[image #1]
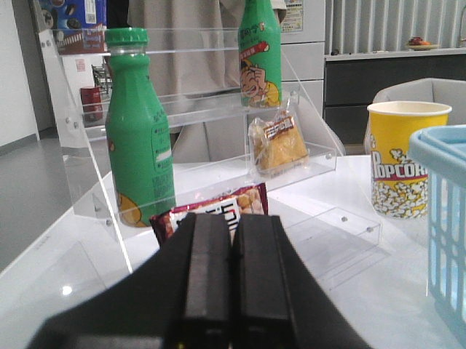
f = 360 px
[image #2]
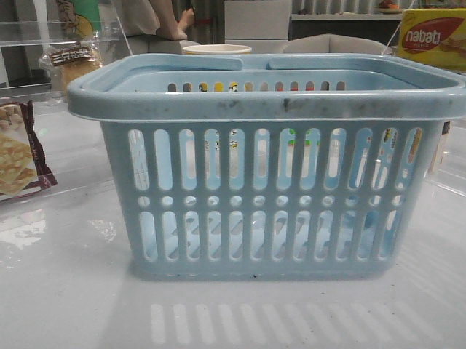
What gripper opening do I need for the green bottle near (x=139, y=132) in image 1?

6.1cm

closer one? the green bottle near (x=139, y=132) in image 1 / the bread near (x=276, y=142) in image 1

the green bottle

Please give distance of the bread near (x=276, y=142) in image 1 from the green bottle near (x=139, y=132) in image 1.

20.5cm

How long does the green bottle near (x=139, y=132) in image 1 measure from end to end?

20.1cm

